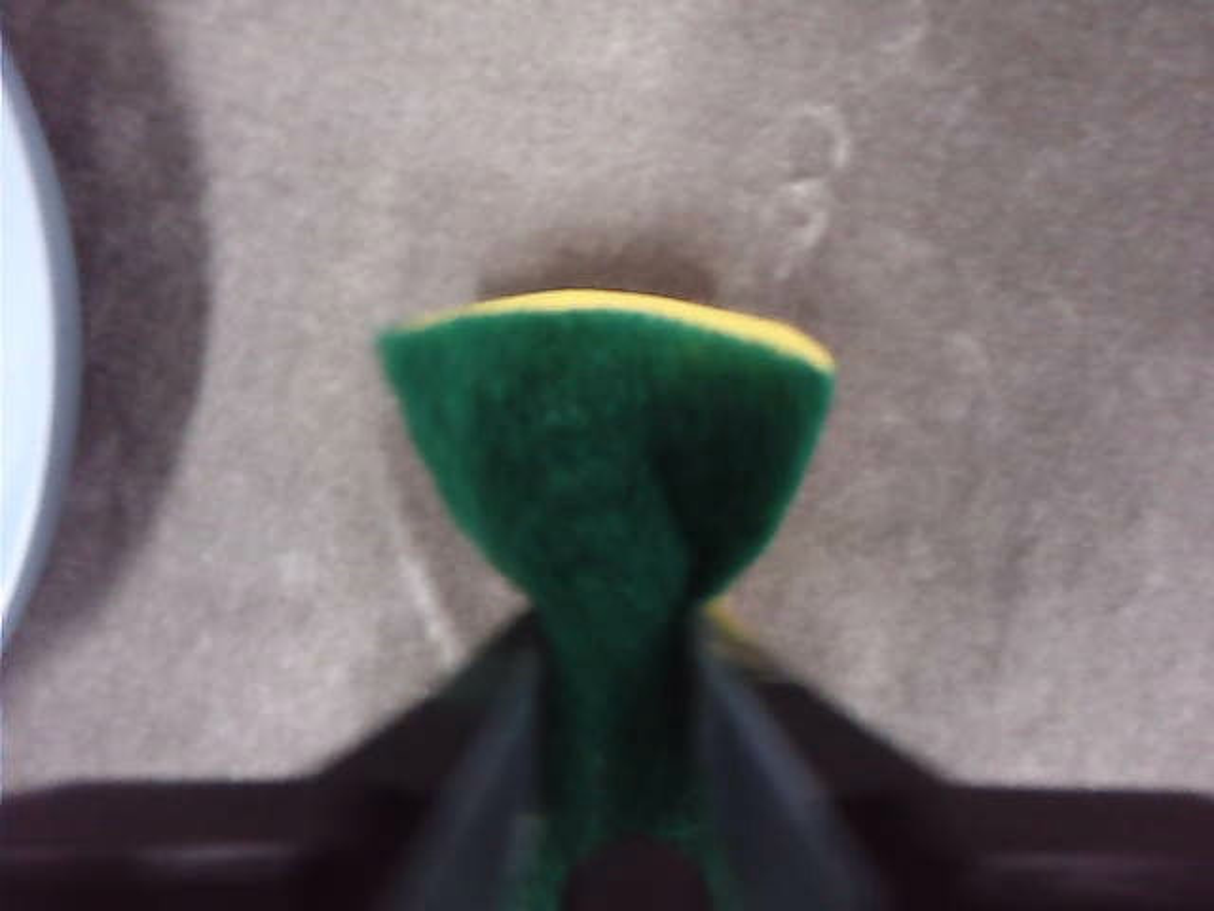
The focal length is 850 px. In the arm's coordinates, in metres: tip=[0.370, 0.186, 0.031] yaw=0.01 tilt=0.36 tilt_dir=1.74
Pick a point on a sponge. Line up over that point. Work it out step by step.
Sponge: pixel (617, 441)
Spot straight below the gripper: (621, 618)
Gap right in the image ≈ -0.001 m
Gap up in the image ≈ 0.028 m
Image right, in the arm's axes = (cos(yaw), sin(yaw)) = (cos(0.01), sin(0.01)) = (1.000, 0.010)
Image up, in the arm's axes = (-sin(yaw), cos(yaw)) = (-0.010, 1.000)
Move = gap right * image right + gap up * image up = -0.001 * (1.000, 0.010) + 0.028 * (-0.010, 1.000) = (-0.001, 0.028) m
New position = tip + move = (0.370, 0.186) + (-0.001, 0.028) = (0.369, 0.214) m
Distance to move = sqrt((-0.001)^2 + 0.028^2) = 0.028 m
Lined up before the move (within 0.02 m)? 0.028 >= 0.02, so no
